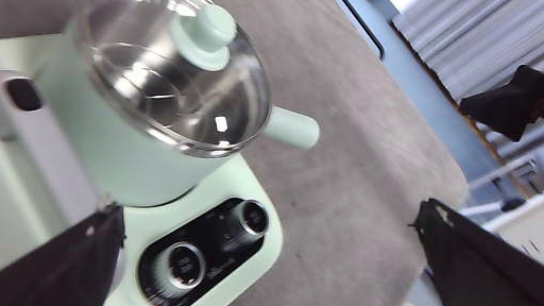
A gripper closing on the knob at 181,264 needs an opening of about 0.035 metres.
